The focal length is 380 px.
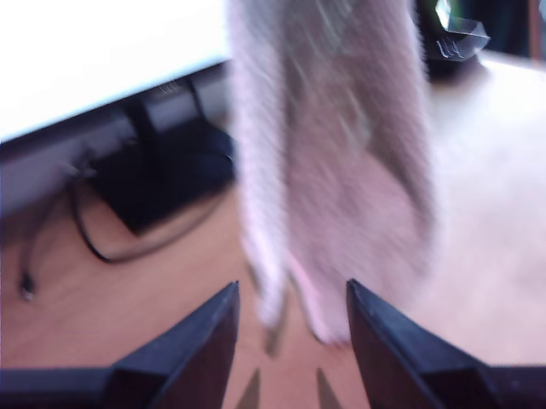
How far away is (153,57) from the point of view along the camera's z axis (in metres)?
0.367

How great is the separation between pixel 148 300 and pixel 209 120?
1.052 feet

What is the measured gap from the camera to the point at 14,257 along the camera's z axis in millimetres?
393

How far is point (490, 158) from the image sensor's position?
440 millimetres

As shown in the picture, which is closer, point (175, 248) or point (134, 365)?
point (134, 365)

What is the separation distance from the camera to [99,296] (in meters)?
0.343

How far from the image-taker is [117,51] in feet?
1.131

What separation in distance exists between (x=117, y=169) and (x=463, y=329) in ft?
1.359

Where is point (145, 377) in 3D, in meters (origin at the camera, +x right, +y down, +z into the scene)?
(-0.023, 0.030, 0.068)

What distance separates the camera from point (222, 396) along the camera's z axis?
0.367ft

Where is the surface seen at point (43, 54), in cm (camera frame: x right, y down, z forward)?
(-19.0, -12.5, 31.1)

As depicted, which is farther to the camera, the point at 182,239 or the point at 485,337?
the point at 182,239

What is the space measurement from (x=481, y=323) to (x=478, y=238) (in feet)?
0.302

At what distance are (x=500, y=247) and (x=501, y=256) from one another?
0.011m

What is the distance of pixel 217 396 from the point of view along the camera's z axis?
0.106 m

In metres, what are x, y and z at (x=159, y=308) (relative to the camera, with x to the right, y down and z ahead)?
(-0.101, 0.084, 0.327)

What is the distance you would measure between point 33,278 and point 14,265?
3.5cm

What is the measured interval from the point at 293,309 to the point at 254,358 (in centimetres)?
5.0

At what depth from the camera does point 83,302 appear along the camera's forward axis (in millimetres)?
340

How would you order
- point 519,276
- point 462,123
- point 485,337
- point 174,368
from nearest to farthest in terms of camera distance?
point 174,368
point 485,337
point 519,276
point 462,123

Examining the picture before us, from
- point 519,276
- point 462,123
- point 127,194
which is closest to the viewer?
point 519,276

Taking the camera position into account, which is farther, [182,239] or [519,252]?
[182,239]

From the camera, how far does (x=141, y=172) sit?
1.546ft
